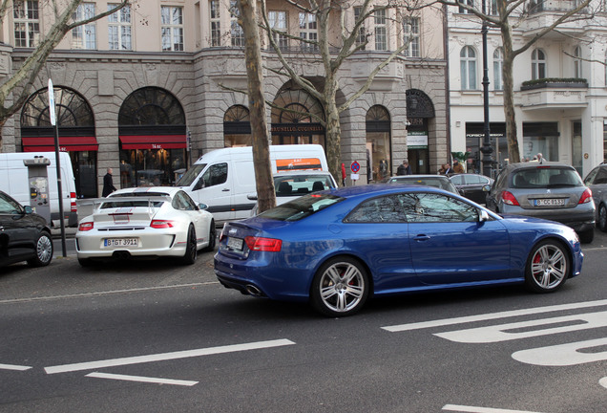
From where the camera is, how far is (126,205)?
11.2 meters

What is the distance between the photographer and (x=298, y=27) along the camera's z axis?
33.0m

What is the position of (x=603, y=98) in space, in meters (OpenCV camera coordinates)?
(16.90, -6.05, 38.50)

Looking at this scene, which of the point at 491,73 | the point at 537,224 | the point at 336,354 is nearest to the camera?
the point at 336,354

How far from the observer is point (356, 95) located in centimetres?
2264

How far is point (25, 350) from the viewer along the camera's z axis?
245 inches

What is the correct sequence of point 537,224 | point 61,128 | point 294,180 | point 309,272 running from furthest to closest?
1. point 61,128
2. point 294,180
3. point 537,224
4. point 309,272

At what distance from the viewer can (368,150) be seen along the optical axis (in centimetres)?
3450

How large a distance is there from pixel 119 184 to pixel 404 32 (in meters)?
16.4

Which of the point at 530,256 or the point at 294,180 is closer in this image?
the point at 530,256

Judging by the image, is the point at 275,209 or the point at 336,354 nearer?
the point at 336,354

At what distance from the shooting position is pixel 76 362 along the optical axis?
18.8ft

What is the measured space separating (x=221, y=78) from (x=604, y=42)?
73.2ft

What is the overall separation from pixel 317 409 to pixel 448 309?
11.2 feet

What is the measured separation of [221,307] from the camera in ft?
26.6

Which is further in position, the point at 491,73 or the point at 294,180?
the point at 491,73

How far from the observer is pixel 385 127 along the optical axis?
34594 mm

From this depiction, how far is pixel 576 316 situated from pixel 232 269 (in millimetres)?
3585

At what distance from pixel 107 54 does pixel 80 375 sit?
2662 cm

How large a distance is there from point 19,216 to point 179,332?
623 cm

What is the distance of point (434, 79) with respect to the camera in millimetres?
36031

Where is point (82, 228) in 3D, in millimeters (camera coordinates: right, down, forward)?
(-3549, 360, 10984)

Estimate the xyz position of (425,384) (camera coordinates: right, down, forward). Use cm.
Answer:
(87, 128, 491)
